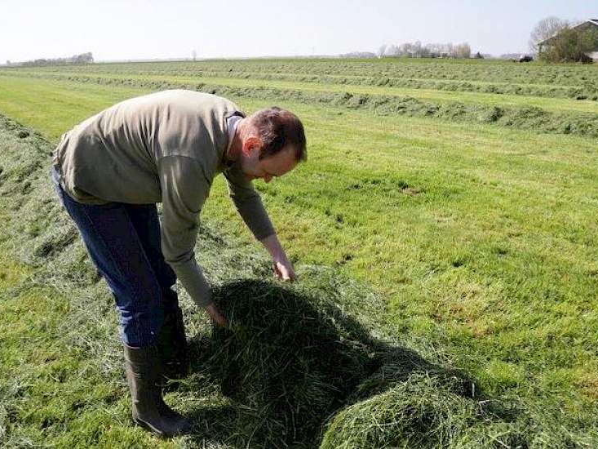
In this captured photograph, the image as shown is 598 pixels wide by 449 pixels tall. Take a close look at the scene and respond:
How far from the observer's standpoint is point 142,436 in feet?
10.1

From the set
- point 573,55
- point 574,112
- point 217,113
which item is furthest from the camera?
point 573,55

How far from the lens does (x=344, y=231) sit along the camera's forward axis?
6142 millimetres

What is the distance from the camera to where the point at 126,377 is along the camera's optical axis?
3.47 m

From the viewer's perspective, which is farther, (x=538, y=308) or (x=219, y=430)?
(x=538, y=308)

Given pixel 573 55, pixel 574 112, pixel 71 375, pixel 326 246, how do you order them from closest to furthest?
pixel 71 375 < pixel 326 246 < pixel 574 112 < pixel 573 55

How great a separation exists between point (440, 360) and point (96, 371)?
7.81 ft

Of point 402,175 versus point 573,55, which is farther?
point 573,55

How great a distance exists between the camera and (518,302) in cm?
447

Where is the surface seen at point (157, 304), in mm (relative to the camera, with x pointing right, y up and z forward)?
(-792, -445, 2909)

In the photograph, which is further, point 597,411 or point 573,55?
point 573,55

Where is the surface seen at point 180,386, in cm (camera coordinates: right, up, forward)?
(-77, -106, 340)

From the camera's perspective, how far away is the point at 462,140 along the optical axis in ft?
38.6

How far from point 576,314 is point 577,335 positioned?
315 millimetres

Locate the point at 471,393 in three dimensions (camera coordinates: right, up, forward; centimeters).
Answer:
(102, -100, 302)

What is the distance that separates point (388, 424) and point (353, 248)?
10.4 ft

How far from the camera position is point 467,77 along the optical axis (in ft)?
97.9

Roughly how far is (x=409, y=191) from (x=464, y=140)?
4.77 metres

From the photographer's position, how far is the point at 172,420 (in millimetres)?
3111

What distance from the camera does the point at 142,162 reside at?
2.52 metres

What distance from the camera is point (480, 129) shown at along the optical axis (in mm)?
12979

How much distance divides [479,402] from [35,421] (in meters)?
2.63

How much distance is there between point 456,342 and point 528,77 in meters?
28.2
